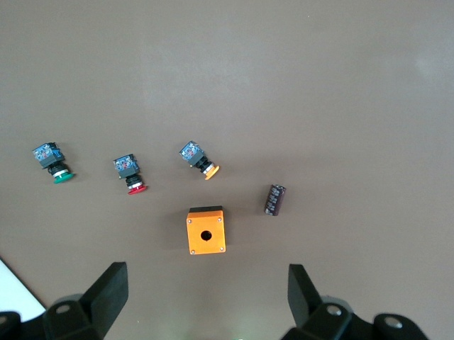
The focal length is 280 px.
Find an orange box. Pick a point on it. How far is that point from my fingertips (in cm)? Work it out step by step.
Where the fingertips would meet: at (210, 270), depth: about 16.4 cm
Orange box: at (206, 219), depth: about 53.3 cm
Ahead = object depth - fingertip depth = 53.3 - 16.4 = 36.9 cm
Right of the fingertips: about -3.3 cm
Down from the fingertips: about 3.5 cm
Total distance = sqrt(ahead^2 + right^2 + down^2) = sqrt(36.9^2 + (-3.3)^2 + 3.5^2) = 37.2 cm
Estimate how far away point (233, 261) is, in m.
0.62
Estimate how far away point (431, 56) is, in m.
0.54
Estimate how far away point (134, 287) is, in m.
0.63
